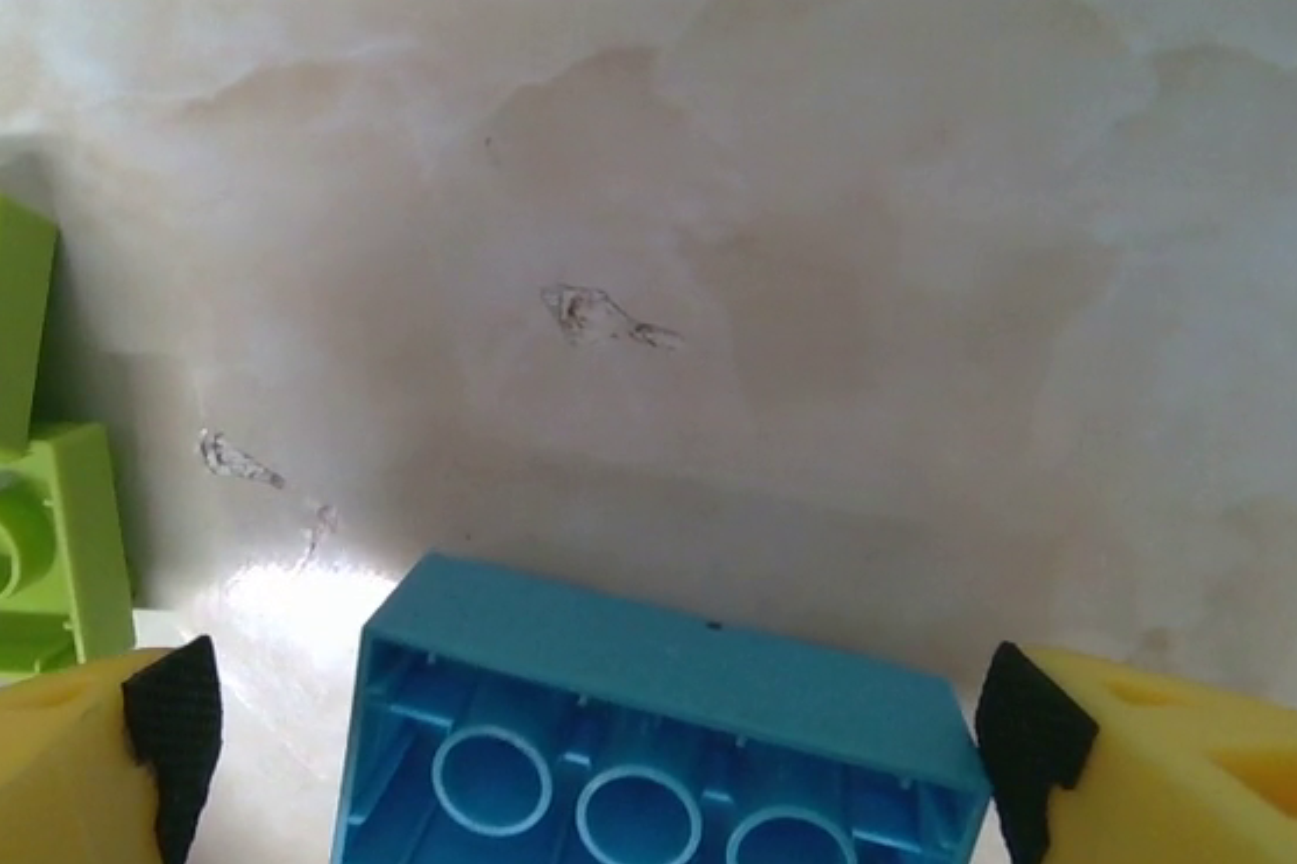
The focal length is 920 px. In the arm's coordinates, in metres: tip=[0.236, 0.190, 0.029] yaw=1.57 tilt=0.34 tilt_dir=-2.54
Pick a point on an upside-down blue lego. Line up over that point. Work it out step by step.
Upside-down blue lego: pixel (660, 746)
Where the gripper would land: (602, 673)
Gap right in the picture ≈ 0.006 m
Gap up in the picture ≈ -0.006 m
Picture right, in the arm's axes = (cos(yaw), sin(yaw)) = (cos(1.57), sin(1.57)) = (0.001, 1.000)
Picture up, in the arm's axes = (-sin(yaw), cos(yaw)) = (-1.000, 0.001)
Move = gap right × picture right + gap up × picture up = 0.006 × (0.001, 1.000) + (-0.006) × (-1.000, 0.001) = (0.006, 0.006) m
Goal = tip + move = (0.236, 0.190) + (0.006, 0.006) = (0.242, 0.196) m
Distance to move = √(0.006² + 0.006²) = 0.008 m
Lined up before the move (within 0.02 m)? 0.008 < 0.02, so yes
